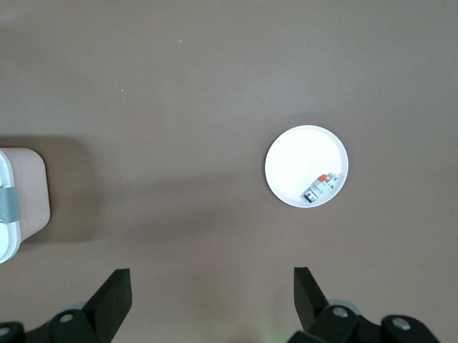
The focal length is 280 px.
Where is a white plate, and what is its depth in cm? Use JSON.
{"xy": [308, 151], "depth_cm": 62.0}
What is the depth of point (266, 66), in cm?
60.2
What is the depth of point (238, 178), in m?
0.639
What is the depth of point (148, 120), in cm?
62.4
